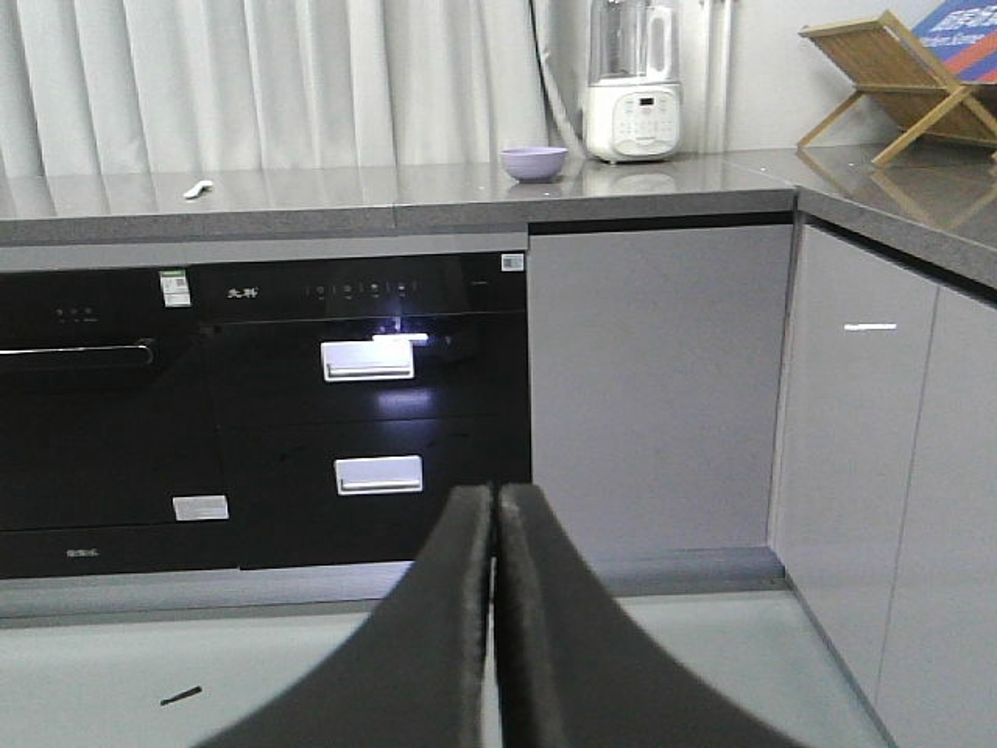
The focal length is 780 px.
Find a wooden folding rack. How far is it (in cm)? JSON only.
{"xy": [896, 78], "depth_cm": 159.7}
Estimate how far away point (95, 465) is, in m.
1.484
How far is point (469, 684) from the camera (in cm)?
6.9
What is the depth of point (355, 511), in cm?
154.6
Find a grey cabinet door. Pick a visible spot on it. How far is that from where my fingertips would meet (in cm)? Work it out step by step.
Where the fingertips would meet: at (498, 545), depth ≈ 12.0 cm
Grey cabinet door: at (655, 390), depth ≈ 146.4 cm
Ahead = object depth - fingertip depth = 146.4 - 12.0 = 134.4 cm
Right of the fingertips ≈ 29.4 cm
Down from the fingertips ≈ 4.4 cm
Distance = sqrt(ahead^2 + right^2 + down^2) = sqrt(134.4^2 + 29.4^2 + 4.4^2) = 137.6 cm
